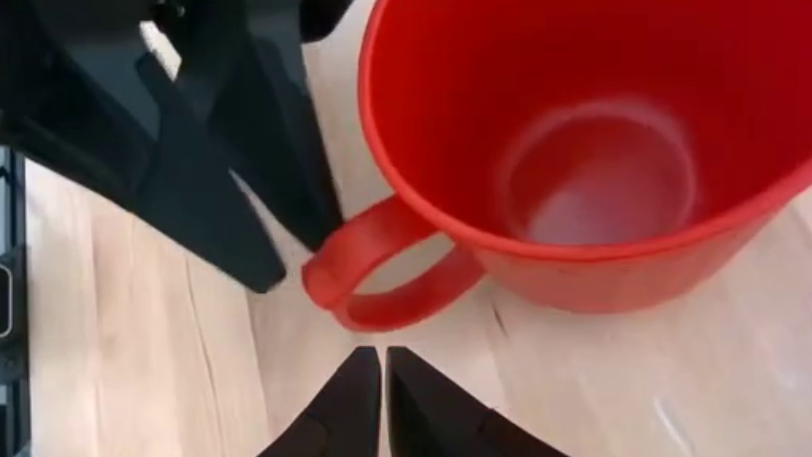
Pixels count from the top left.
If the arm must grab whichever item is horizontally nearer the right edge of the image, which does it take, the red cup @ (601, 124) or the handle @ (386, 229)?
the red cup
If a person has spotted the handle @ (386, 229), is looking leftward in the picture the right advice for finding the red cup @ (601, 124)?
no
